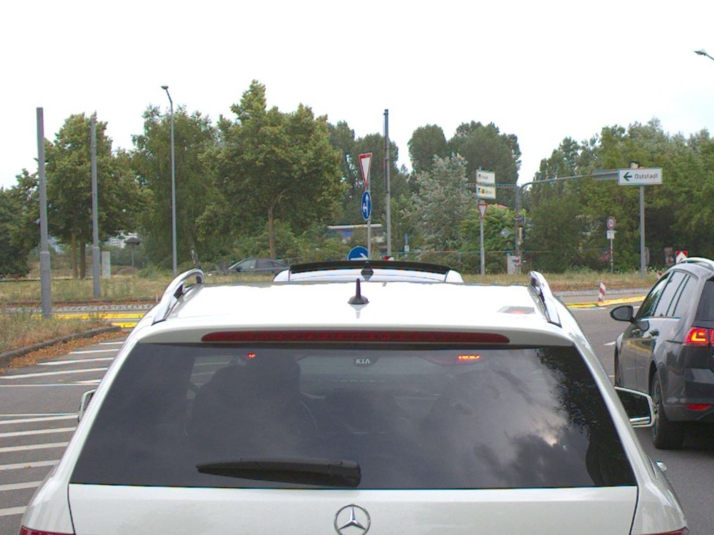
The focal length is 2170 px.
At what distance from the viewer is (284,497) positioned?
15.9 ft

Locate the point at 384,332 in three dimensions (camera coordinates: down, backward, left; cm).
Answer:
(16, -518, -7)

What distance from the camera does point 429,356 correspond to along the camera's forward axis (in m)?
5.10

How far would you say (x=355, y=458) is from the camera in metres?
4.85

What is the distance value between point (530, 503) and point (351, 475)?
41cm

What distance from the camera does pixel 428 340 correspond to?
513 cm

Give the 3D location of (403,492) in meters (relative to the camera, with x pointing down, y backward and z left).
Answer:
(0.50, -4.83, -0.10)

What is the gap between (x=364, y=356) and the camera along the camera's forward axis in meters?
5.10

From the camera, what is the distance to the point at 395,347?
5.09 metres

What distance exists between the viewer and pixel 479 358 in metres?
5.13

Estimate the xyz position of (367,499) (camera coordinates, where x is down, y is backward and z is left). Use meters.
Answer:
(0.52, -4.85, -0.02)

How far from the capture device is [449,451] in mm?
5777

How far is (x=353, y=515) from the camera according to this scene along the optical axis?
15.9ft
